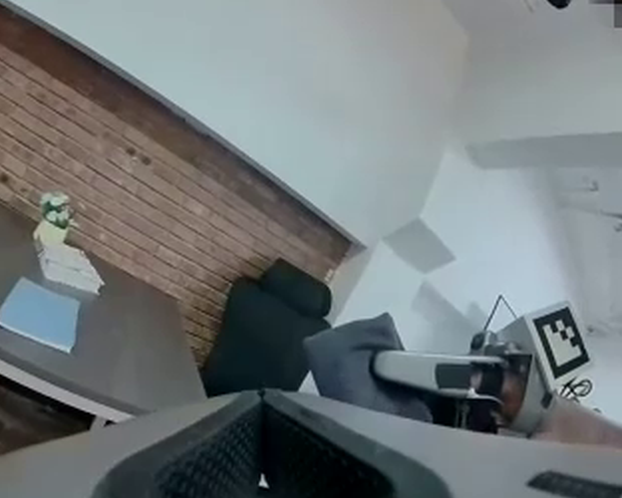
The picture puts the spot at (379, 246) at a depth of one hundred forty-nine centimetres.
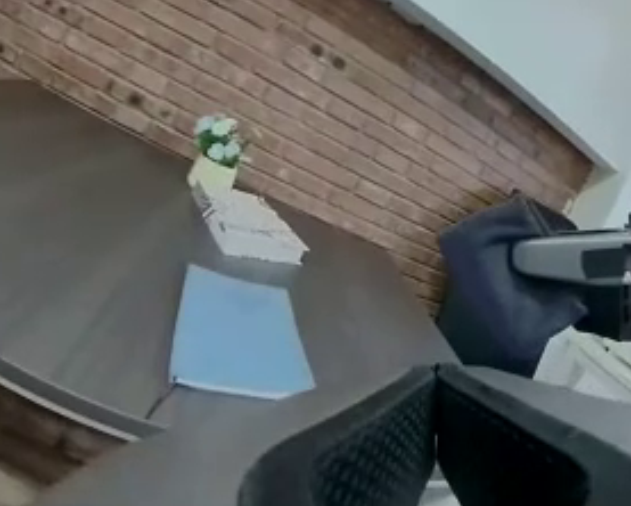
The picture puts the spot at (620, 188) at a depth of ninety-one centimetres.
